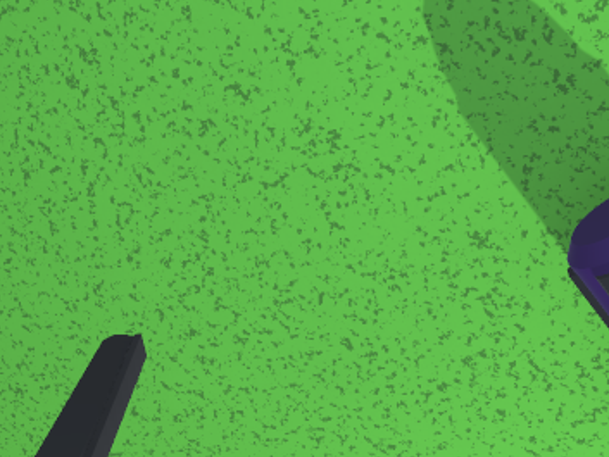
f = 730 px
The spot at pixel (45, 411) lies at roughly 21.8 cm from the camera.
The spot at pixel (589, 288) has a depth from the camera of 13.1 cm.
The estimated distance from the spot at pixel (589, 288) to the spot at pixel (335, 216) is 5.8 cm.
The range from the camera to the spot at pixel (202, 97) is 16.3 cm.
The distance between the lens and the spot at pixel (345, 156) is 15.7 cm.
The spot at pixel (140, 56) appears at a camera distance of 16.4 cm.
